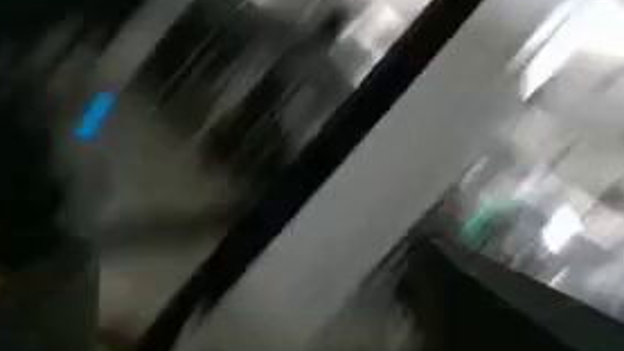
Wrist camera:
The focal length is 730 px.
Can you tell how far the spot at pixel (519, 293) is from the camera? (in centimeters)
9.1 cm
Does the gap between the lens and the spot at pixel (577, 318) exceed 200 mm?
Nope
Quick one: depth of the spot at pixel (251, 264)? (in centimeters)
87.2 cm
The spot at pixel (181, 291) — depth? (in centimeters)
86.7 cm
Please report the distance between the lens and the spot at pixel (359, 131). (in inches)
33.7 in
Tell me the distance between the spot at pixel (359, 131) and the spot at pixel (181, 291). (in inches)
11.1 in
